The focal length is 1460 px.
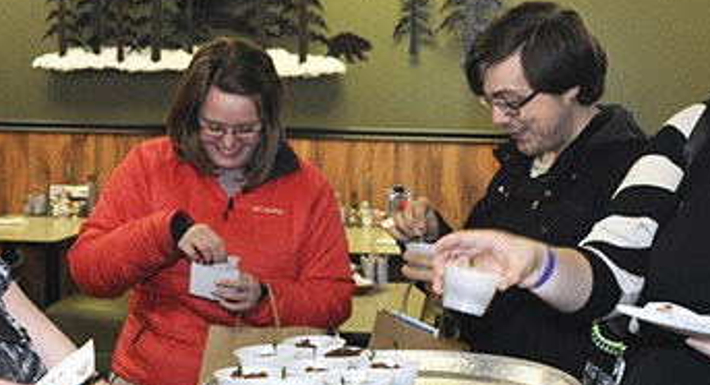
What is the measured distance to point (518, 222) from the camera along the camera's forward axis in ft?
10.4

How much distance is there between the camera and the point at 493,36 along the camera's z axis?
3289mm

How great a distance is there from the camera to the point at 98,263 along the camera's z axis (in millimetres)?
3518

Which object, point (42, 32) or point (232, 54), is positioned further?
point (42, 32)

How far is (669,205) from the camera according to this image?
8.57 ft

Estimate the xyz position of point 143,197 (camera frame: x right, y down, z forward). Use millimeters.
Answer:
(-522, 13, 3587)

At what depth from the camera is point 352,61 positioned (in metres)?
9.32

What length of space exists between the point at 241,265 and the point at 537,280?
3.62 ft

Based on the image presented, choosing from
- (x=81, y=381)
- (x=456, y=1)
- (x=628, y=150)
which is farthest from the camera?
(x=456, y=1)

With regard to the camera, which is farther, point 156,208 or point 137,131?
point 137,131

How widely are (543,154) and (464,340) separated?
1.46 ft

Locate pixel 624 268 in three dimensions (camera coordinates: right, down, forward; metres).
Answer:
(0.49, 0.14, 2.65)

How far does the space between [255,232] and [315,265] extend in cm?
18

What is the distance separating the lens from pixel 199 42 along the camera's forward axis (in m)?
9.19

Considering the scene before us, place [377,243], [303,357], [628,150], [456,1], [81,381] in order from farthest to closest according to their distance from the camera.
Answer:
[456,1], [377,243], [628,150], [303,357], [81,381]

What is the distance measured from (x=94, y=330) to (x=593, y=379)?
14.6 feet

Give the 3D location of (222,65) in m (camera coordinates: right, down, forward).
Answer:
(-0.32, -0.31, 3.51)

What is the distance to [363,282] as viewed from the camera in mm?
5514

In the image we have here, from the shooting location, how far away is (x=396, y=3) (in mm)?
9305

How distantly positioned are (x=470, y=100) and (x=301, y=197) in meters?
5.75

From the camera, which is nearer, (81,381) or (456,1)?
(81,381)

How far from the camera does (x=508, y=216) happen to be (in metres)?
3.20

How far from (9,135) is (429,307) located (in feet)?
17.8
